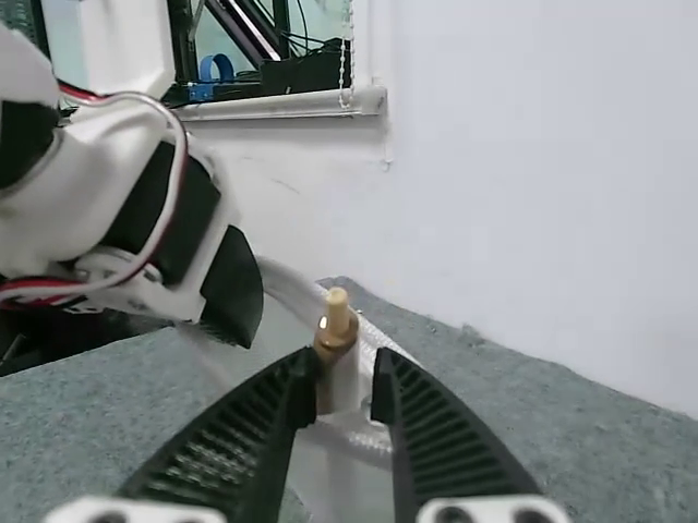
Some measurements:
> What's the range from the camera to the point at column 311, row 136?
around 738 mm
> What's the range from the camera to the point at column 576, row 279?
around 477 mm
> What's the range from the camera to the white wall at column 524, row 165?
around 487 mm
